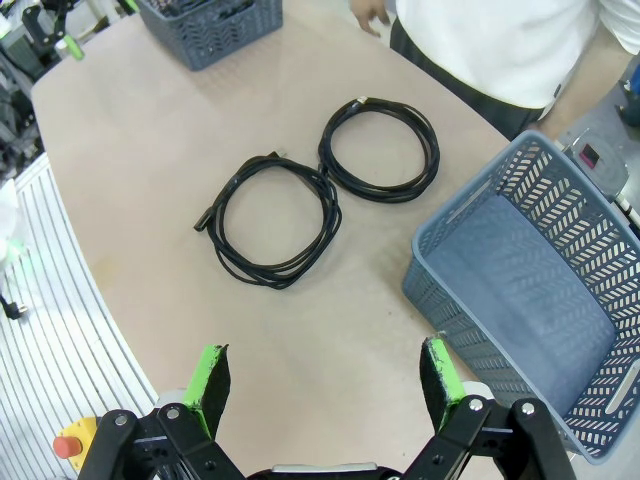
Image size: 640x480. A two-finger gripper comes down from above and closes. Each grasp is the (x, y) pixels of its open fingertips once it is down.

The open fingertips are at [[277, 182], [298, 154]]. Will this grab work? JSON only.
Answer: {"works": true}

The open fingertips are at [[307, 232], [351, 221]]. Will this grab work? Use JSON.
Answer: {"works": true}

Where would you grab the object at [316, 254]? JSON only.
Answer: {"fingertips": [[307, 238], [334, 255]]}

